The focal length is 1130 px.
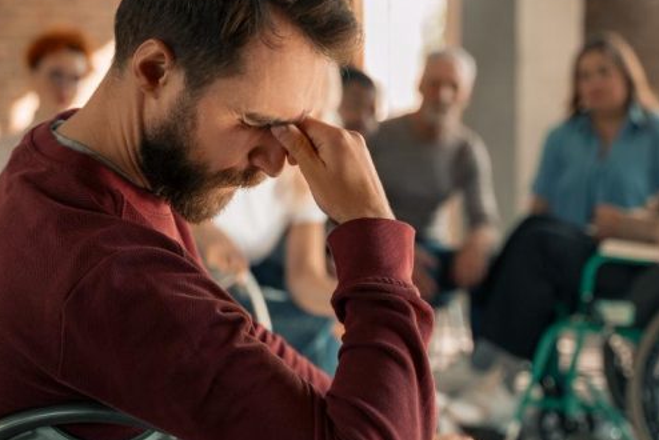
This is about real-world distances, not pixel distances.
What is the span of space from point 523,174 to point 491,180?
0.20 metres

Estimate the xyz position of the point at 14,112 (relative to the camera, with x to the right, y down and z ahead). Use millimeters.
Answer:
(-2744, -934, 9808)

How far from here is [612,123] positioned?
4005 millimetres

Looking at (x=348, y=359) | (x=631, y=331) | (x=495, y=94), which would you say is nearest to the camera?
(x=348, y=359)

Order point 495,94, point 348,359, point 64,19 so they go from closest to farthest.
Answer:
point 348,359 → point 495,94 → point 64,19

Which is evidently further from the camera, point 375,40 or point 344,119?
point 375,40

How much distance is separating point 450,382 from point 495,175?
1.71 metres

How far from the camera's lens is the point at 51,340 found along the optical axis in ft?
2.98

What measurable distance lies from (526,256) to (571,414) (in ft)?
1.61

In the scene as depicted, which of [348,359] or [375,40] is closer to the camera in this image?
[348,359]

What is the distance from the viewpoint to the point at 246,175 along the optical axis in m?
1.08

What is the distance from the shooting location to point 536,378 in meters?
3.34

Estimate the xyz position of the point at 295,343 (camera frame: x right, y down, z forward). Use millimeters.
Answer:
(-76, 277, 2537)

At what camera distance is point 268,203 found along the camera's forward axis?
276cm

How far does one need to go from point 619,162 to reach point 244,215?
1732 mm

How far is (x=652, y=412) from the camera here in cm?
301

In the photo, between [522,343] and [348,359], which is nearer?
[348,359]

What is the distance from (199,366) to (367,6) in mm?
9583

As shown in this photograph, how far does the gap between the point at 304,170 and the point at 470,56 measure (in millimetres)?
5052

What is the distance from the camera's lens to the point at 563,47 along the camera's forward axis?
5.80 meters

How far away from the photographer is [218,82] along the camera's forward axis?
1004 millimetres

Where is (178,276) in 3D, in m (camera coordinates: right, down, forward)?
(-0.12, 0.05, 0.91)

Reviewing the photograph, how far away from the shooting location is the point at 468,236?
13.5 feet
